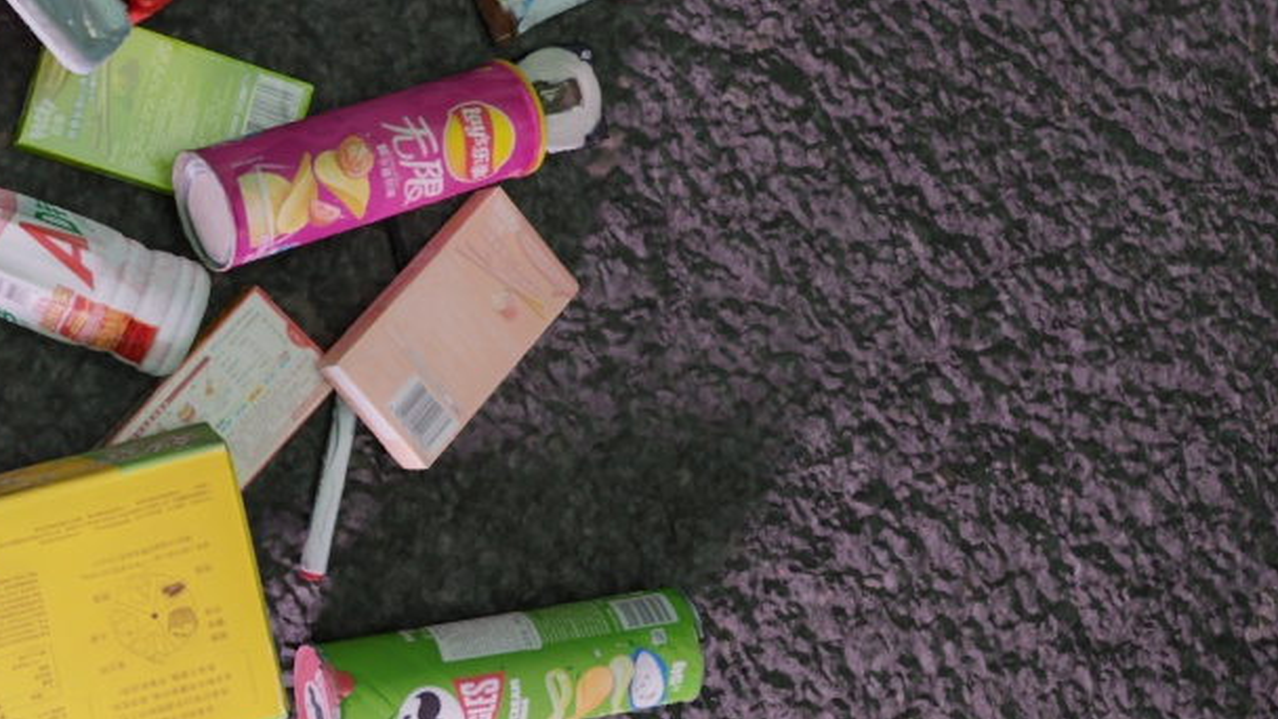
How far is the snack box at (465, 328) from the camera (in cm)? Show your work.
Edges: (539, 235), (364, 427)
Physical size across the line of sight ~ 15.3 cm
Size in pixels = sqrt((539 - 364)**2 + (427 - 235)**2) = 260 px
Focal length ~ 1930 px
Distance from the camera = focal length * physical size / size in pixels = 1930 * 15.3 / 260 = 113.6 cm
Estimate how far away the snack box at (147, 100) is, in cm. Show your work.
Edges: (44, 52), (280, 125)
Physical size across the line of sight ~ 14.1 cm
Size in pixels = sqrt((280 - 44)**2 + (125 - 52)**2) = 247 px
Distance from the camera = focal length * physical size / size in pixels = 1930 * 14.1 / 247 = 110.2 cm
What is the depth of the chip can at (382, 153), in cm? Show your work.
Edges: (179, 217), (541, 106)
Physical size across the line of sight ~ 21.5 cm
Size in pixels = sqrt((541 - 179)**2 + (217 - 106)**2) = 379 px
Distance from the camera = focal length * physical size / size in pixels = 1930 * 21.5 / 379 = 109.5 cm
